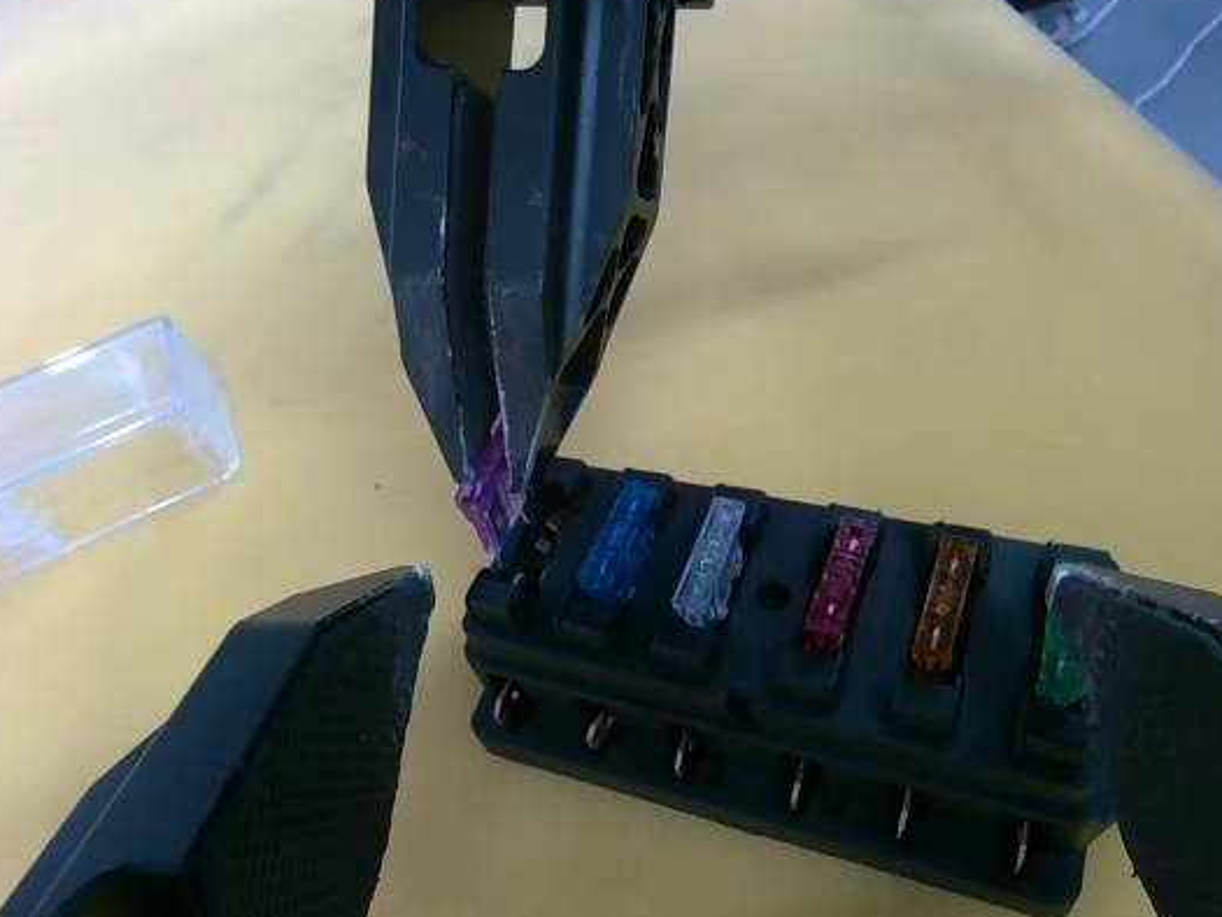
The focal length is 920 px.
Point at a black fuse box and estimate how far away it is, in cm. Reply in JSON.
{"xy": [957, 780], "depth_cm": 11.8}
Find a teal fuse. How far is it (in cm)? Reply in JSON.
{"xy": [704, 594], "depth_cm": 13.1}
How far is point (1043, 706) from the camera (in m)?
0.11
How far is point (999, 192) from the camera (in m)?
0.22
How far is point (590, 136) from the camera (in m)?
0.10
